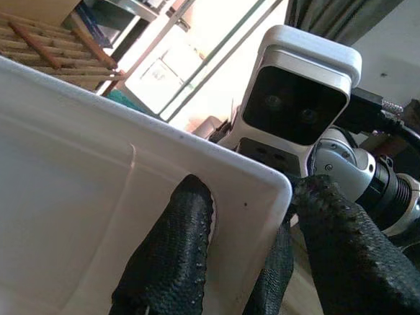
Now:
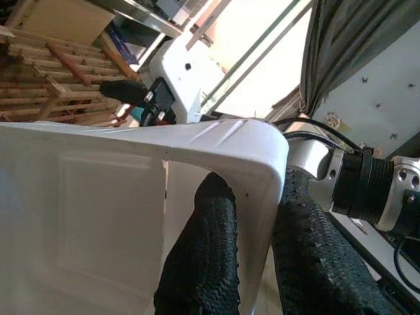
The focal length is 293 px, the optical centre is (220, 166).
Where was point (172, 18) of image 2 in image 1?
[147, 0]
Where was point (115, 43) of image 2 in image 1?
[86, 25]
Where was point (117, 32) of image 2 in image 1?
[88, 13]
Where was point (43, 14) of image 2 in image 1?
out of view
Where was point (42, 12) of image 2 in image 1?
out of view
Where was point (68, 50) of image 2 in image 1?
[34, 30]
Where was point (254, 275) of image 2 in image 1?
moved
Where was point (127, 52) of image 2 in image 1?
[99, 34]
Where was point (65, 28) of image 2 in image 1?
[29, 6]
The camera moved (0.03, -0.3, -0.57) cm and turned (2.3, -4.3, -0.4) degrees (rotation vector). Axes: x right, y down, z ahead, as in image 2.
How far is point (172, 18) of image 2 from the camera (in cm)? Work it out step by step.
Same point in image 1: (147, 0)
Lens distortion: small
With the camera's turn undone = (147, 0) rotated by (-2.3, 4.3, 0.4) degrees = (172, 17)
Parallax in y = 17 − 18 = -1 px, too small to triangulate
Estimated depth ≈ 137.1 cm
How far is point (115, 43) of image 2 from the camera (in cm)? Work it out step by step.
Same point in image 1: (86, 25)
Lens distortion: small
With the camera's turn undone = (86, 25) rotated by (-2.3, 4.3, 0.4) degrees = (115, 42)
Parallax in y = 42 − 43 = -1 px, too small to triangulate
Estimated depth ≈ 117.3 cm
